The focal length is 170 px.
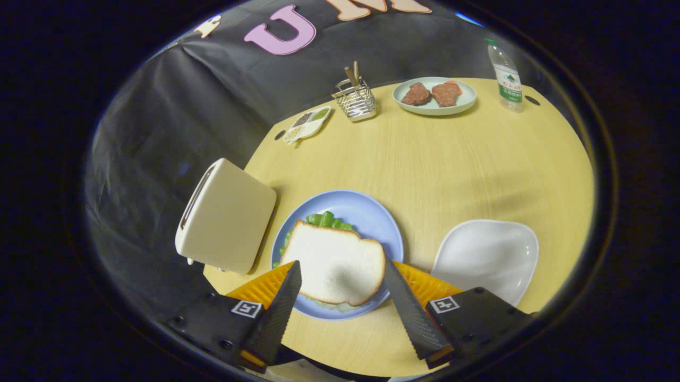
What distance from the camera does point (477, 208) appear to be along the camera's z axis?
182mm

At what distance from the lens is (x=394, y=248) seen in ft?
0.64

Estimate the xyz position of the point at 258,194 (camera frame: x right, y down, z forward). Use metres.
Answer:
(-0.170, -0.008, 0.313)

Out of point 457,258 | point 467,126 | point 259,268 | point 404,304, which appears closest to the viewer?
point 404,304

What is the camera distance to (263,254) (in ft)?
1.00

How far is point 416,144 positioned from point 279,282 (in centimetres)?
30.5

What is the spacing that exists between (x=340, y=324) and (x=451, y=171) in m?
0.30

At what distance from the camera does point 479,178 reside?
0.20 m

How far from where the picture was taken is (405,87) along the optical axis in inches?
14.06

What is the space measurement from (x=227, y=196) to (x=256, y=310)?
0.851 ft

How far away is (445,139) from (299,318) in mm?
417

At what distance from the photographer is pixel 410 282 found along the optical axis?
10.3 centimetres

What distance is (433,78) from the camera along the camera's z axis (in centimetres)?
31.6

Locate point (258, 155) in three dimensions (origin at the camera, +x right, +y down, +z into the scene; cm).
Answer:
(-33.3, -18.9, 59.5)

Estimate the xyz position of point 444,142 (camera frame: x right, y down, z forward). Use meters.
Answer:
(0.172, -0.109, 0.251)

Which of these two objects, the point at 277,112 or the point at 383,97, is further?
the point at 277,112

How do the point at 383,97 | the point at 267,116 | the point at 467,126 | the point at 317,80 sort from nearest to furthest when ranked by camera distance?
1. the point at 467,126
2. the point at 383,97
3. the point at 317,80
4. the point at 267,116

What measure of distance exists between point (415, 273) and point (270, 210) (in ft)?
1.00

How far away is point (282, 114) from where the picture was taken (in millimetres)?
741

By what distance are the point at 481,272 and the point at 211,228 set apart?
392mm

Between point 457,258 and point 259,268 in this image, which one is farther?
point 259,268

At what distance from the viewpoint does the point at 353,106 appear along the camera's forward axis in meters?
0.35

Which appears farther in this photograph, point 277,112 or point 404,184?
point 277,112
